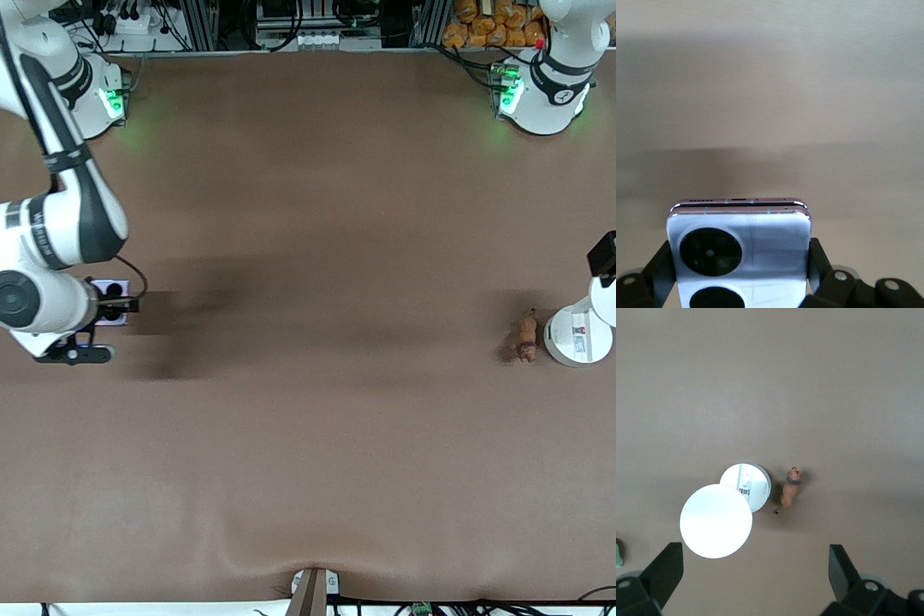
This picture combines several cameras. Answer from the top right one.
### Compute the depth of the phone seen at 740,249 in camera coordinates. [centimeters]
12.8 centimeters

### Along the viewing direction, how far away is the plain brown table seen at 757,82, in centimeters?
21.4 centimeters

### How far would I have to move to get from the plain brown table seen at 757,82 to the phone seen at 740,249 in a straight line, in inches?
5.5 inches

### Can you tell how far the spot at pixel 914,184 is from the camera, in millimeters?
277 millimeters

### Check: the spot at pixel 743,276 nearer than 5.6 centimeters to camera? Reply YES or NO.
NO

